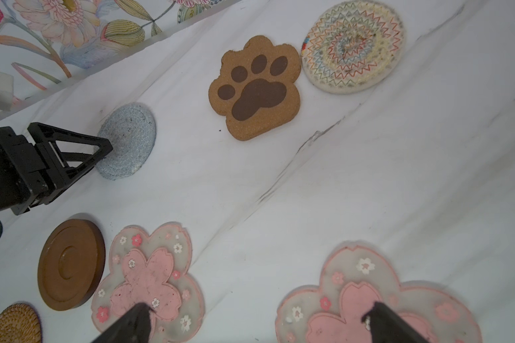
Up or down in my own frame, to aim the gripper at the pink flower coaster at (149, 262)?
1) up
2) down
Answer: 2)
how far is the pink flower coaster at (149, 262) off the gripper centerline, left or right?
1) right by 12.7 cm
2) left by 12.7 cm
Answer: 2)
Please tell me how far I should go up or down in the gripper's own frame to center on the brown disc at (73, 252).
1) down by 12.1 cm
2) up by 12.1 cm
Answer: 1)
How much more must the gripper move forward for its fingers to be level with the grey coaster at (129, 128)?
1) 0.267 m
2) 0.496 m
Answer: 1)
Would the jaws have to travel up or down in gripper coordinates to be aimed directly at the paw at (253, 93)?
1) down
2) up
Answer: 2)
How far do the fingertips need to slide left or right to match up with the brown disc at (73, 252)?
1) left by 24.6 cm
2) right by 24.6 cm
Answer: 1)
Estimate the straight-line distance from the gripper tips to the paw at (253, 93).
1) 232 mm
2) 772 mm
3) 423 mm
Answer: 1)
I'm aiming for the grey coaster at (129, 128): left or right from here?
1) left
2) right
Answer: 1)
